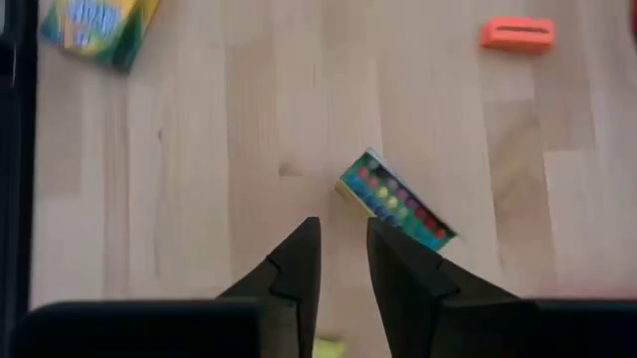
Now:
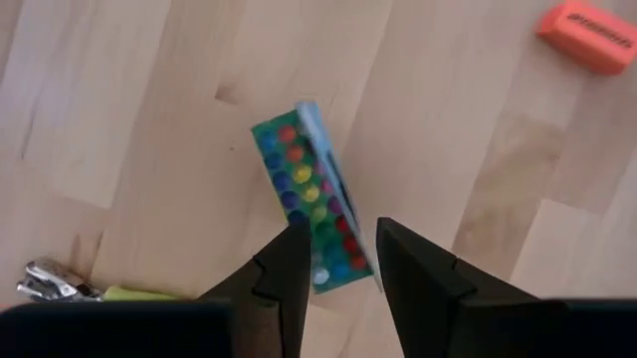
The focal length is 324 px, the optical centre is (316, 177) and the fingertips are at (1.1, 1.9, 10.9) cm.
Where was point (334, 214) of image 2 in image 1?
[412, 208]
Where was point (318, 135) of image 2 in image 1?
[384, 164]
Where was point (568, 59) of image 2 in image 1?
[512, 53]
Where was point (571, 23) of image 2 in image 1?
[502, 32]
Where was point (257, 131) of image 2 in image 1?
[344, 177]
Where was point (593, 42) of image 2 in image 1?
[522, 38]
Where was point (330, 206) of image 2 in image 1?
[407, 204]
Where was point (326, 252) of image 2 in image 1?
[417, 232]
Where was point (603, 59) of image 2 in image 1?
[535, 45]
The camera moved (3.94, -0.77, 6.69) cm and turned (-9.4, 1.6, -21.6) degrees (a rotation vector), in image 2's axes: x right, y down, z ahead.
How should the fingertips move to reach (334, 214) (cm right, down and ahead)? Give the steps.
Same point in image 1: (412, 208)
Lens distortion: small
Without the rotation = (412, 208) rotated by (9.4, -1.6, 21.6) degrees = (393, 187)
Shift in x = 393 - 334 = 59 px
Pixels from centre = 393 - 316 = 77 px
Depth = (focal length * move right - pixels from centre * move ahead) / shift = (324 * 3.94 - 77 * 6.69) / 59 = (1276.56 - 515.13) / 59 = 761.43 / 59 = 12.9 cm
Right of the camera = (x - centre x) * depth / focal length = (334 - 316) * 12.9 / 324 = 0.7 cm
Down from the camera = (y - centre y) * depth / focal length = (214 - 177) * 12.9 / 324 = 1.5 cm
Offset = (right, down, depth) - fingertips = (0.7, 1.5, 12.9) - (1.1, 1.9, 10.9) = (-0.4, -0.4, 2.0) cm
Between the fingers? no
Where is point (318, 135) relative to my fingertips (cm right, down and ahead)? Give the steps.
Same point in image 1: (384, 164)
Lens distortion: small
Without the rotation = (384, 164) rotated by (9.4, -1.6, 21.6) degrees = (386, 136)
Shift in x = 386 - 318 = 68 px
Pixels from centre = 386 - 316 = 70 px
Depth = (focal length * move right - pixels from centre * move ahead) / shift = (324 * 3.94 - 70 * 6.69) / 68 = (1276.56 - 468.3) / 68 = 808.26 / 68 = 11.9 cm
Right of the camera = (x - centre x) * depth / focal length = (318 - 316) * 11.9 / 324 = 0.1 cm
Down from the camera = (y - centre y) * depth / focal length = (135 - 177) * 11.9 / 324 = -1.5 cm
Offset = (right, down, depth) - fingertips = (0.1, -1.5, 11.9) - (1.1, 1.9, 10.9) = (-1.0, -3.4, 1.0) cm
Between the fingers? no
